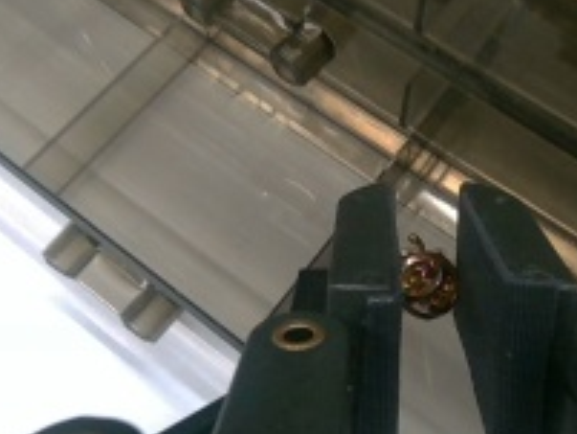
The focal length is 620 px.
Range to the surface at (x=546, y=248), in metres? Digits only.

0.079

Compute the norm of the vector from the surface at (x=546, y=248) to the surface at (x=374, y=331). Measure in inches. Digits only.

1.0

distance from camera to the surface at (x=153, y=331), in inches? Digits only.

5.8

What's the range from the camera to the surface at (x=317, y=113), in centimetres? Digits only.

18.0

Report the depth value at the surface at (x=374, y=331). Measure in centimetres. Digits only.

7.6

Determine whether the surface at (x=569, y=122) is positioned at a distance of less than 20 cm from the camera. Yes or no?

Yes

